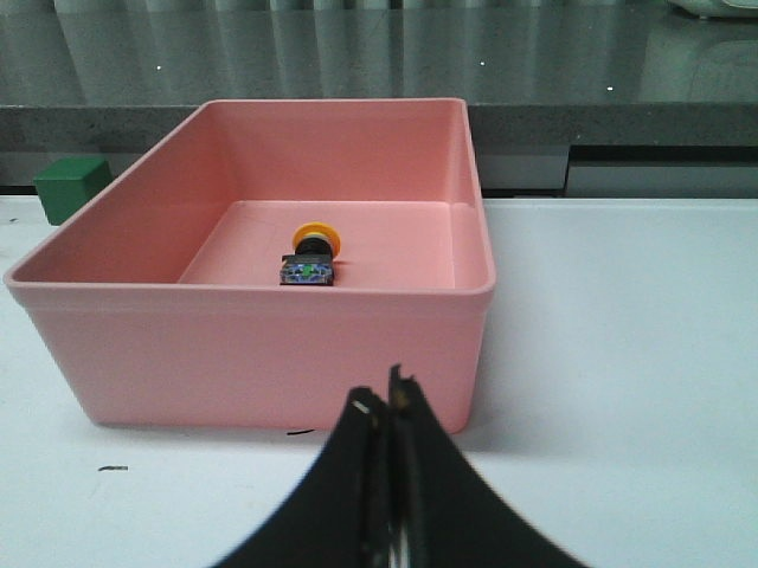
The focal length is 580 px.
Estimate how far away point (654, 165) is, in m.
0.568
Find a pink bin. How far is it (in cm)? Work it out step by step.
Position in the image: (262, 342)
Edge pixels: (28, 256), (494, 266)
Span in the image = sqrt((494 - 28)^2 + (266 - 256)^2) = 466 px
Actual span ≈ 23.7 cm
Depth = focal length * actual span / span in the image = 580 * 23.7 / 466 = 29.5 cm
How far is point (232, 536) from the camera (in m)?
0.276
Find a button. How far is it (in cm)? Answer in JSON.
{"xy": [310, 257], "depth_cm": 42.8}
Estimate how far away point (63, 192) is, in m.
0.541
